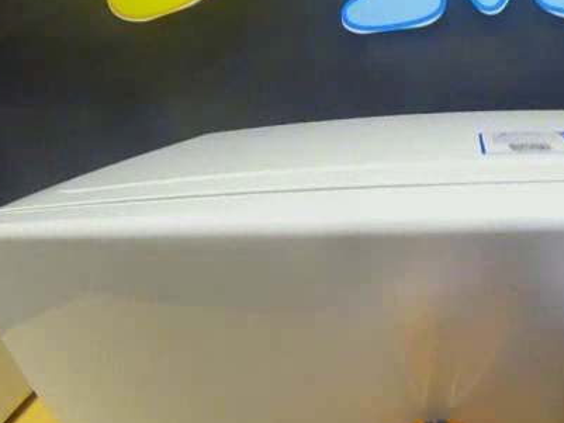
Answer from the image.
**From the camera's point of view, is the surface at (549,96) more than 0.3 metres away?
Options: No | Yes**
Yes

**How far is the glossy white boxy microwave seen at (372,340) away from the surface at (197,290)?
Options: 0.04 metres | 0.05 metres**
0.05 metres

**Is it the surface at (197,290) or the surface at (355,256) that's closer to the camera?
Options: the surface at (355,256) | the surface at (197,290)**
the surface at (355,256)

**Measure the surface at (549,96) to the surface at (442,233), straight line.
Options: 1.65 metres | 0.38 metres | 0.79 metres**
0.38 metres

**Need the closer of the glossy white boxy microwave seen at (372,340) and the surface at (488,49) to the camera.
Options: the surface at (488,49) | the glossy white boxy microwave seen at (372,340)**
the glossy white boxy microwave seen at (372,340)

